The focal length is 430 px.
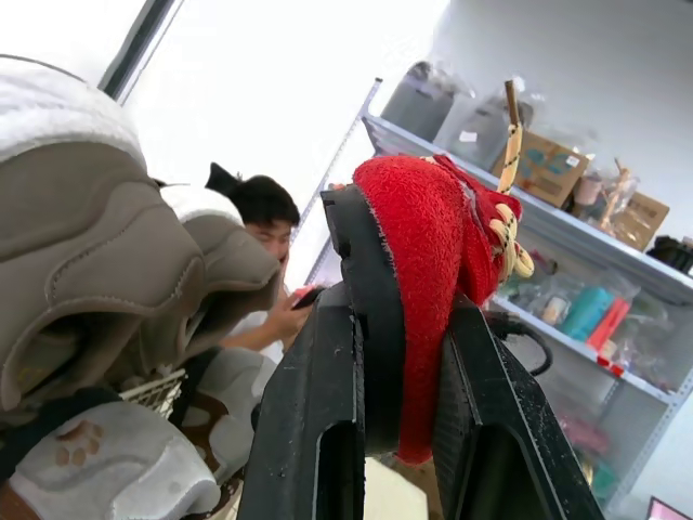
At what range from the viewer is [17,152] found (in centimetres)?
13.3

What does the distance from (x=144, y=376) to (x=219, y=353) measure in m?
0.058

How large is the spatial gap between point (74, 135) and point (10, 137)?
0.018 meters

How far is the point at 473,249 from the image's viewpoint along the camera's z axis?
8.7 cm

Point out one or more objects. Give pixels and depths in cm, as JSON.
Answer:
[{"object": "red fabric", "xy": [427, 271], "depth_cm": 7.4}]

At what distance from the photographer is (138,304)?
141mm

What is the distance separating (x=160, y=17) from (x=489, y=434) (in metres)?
1.428

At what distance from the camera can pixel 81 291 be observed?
0.440ft

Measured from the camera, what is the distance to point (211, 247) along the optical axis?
10.06 inches

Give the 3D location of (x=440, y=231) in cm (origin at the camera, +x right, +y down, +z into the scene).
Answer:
(1.7, -0.5, 7.7)

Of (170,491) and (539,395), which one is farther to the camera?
(170,491)

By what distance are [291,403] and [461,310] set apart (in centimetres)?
3.5

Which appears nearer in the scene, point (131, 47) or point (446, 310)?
point (446, 310)

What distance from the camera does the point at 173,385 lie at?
10.89 inches

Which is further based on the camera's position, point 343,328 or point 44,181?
point 44,181

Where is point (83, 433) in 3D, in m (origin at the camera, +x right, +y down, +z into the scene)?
(-0.097, 0.063, 0.154)

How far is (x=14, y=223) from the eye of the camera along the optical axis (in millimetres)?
131

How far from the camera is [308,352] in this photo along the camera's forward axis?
0.229ft
